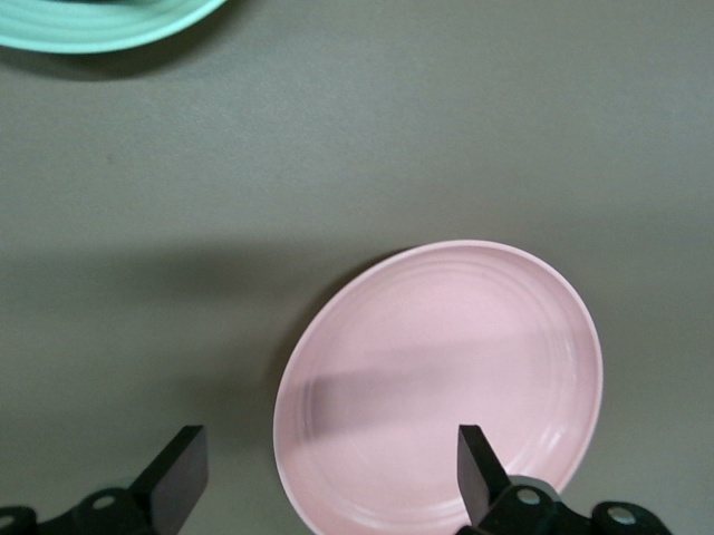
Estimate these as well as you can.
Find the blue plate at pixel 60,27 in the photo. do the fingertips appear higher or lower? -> Lower
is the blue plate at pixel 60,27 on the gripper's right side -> No
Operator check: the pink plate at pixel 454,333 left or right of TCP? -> right
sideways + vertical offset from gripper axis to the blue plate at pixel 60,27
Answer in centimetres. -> left 11.3 / up 16.2
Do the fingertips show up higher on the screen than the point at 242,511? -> Yes
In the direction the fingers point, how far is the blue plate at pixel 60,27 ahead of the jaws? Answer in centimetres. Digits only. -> 2.7
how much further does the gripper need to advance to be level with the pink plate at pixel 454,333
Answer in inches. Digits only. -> 3.8
